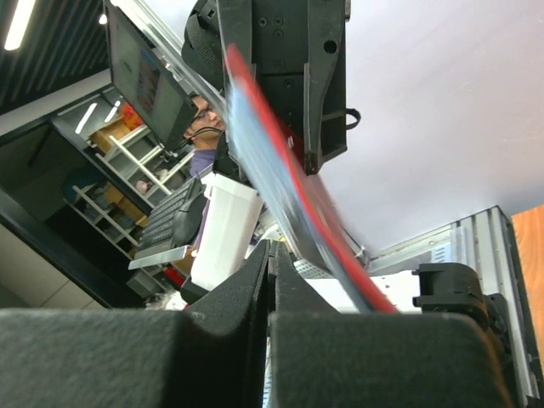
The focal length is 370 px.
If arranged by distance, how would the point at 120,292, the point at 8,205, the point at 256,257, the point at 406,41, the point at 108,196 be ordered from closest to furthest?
the point at 256,257 → the point at 406,41 → the point at 8,205 → the point at 120,292 → the point at 108,196

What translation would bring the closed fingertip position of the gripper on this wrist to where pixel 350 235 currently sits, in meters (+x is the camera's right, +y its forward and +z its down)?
(0.176, 0.665, 0.051)

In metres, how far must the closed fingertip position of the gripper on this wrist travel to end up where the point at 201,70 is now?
0.23

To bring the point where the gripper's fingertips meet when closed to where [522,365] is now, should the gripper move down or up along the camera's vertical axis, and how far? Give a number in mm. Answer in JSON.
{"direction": "down", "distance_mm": 172}

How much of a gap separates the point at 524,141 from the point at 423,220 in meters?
0.23

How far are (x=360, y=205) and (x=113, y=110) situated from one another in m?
4.58

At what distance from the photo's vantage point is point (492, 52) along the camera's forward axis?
0.52m

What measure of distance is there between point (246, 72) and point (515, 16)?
1.591 feet

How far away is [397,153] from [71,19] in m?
4.05

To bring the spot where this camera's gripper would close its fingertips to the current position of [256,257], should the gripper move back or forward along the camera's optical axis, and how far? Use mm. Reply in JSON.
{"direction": "back", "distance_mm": 28}

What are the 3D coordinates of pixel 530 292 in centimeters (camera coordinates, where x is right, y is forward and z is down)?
(35.0, 47.7, 12.0)

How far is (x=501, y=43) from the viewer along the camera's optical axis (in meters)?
0.51

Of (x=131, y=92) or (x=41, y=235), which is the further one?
(x=41, y=235)

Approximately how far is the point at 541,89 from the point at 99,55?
16.698 ft

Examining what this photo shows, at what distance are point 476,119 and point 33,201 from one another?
4.44 metres

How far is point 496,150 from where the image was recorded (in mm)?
593

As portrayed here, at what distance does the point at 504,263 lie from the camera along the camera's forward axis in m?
0.54

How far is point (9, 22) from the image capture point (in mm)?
2891

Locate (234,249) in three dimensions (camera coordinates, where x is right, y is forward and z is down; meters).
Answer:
(-0.043, 0.425, 0.052)

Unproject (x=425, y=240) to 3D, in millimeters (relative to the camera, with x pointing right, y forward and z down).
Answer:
(309, 723, 73)

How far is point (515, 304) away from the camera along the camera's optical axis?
481mm

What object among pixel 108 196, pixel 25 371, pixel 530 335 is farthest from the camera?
pixel 108 196

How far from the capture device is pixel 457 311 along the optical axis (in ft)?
1.24

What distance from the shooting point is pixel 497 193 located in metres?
0.64

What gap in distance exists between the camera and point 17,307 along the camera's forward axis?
3895mm

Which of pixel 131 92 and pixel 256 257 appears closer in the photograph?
pixel 256 257

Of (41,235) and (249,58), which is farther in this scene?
(41,235)
